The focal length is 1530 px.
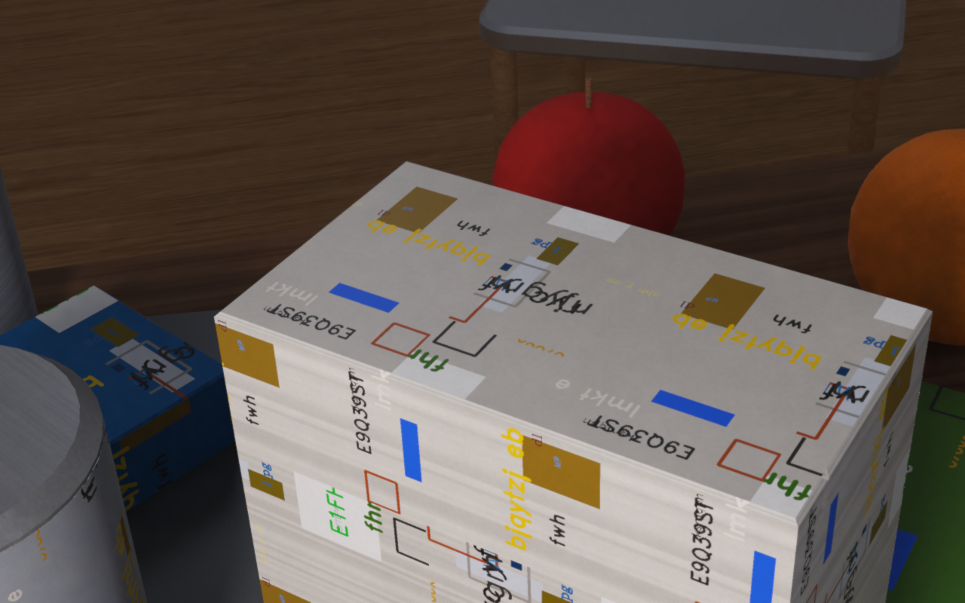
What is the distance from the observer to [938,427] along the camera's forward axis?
45.4 centimetres

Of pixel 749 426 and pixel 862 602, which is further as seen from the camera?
pixel 862 602

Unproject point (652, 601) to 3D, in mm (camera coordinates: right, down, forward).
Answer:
(26, 45, 231)

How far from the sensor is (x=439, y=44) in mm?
2609

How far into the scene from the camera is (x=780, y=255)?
21.79 inches

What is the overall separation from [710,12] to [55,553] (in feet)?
4.55

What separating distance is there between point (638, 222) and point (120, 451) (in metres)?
0.18

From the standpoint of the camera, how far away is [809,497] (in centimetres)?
21.1

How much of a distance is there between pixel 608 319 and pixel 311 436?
5.3cm

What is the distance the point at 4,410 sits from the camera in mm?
321

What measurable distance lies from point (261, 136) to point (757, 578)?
2208 millimetres

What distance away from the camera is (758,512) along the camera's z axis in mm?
209

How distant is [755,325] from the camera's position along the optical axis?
243mm

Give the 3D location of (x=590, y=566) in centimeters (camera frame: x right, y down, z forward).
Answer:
(1.7, 4.1, 23.4)

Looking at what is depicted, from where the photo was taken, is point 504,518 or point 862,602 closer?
point 504,518

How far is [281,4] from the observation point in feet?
9.09

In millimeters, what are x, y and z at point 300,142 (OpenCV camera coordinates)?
(-280, -244, 2351)

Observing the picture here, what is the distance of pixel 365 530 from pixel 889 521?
0.297 ft

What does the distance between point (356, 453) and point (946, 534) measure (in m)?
0.23

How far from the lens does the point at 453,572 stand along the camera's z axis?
9.99 inches
